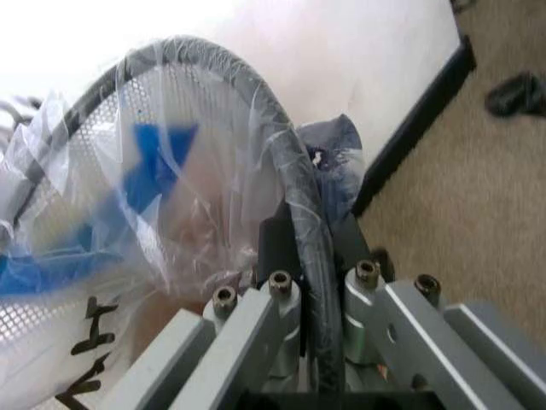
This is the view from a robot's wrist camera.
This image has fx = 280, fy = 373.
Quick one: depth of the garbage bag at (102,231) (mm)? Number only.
194
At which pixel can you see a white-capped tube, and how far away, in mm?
Not in frame.
